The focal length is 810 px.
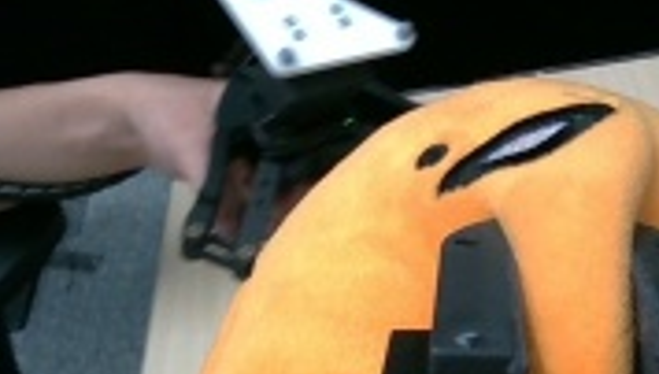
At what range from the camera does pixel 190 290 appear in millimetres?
501

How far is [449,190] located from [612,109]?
0.095 feet

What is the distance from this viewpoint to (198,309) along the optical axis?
0.489 metres

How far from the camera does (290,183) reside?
36.1 centimetres

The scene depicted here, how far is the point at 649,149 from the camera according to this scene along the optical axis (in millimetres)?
112

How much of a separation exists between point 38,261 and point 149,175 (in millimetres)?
1212

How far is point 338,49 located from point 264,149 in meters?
0.060

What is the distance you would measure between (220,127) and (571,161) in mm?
269

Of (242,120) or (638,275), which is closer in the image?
(638,275)

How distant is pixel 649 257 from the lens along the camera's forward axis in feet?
0.295

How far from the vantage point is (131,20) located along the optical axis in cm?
129.8

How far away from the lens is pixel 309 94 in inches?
13.71

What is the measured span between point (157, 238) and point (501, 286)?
150.4cm

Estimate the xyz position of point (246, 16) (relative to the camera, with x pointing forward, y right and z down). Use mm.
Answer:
(330, -31, -66)

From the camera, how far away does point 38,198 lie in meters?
0.476

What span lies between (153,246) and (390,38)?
1.252m

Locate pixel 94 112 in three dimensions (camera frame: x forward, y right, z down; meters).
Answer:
(0.441, -0.116, -0.037)

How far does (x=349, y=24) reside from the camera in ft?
1.116

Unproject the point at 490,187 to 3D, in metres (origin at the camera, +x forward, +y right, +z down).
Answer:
(0.114, 0.023, 0.000)
